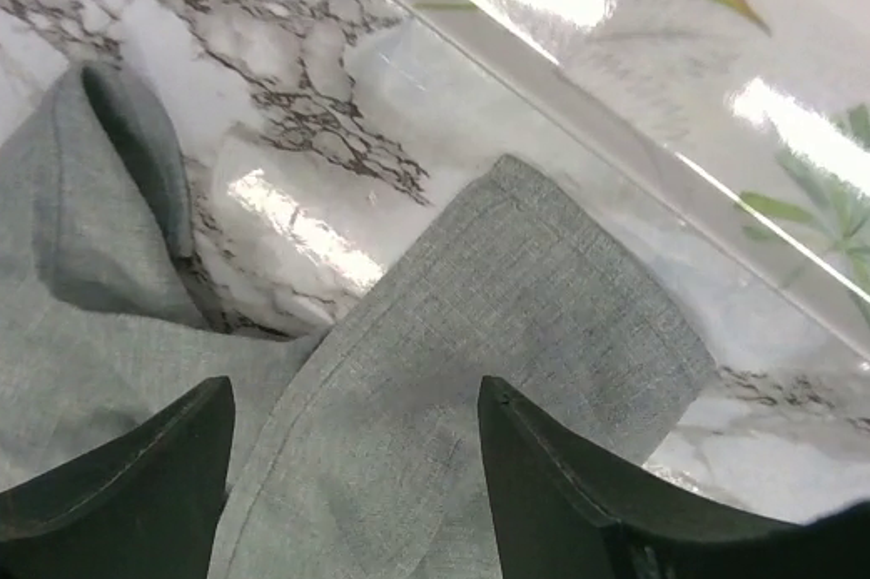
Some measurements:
[request] What about the cloth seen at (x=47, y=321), within 20 cm of the jaw tips? Return a boolean.
[reply] True
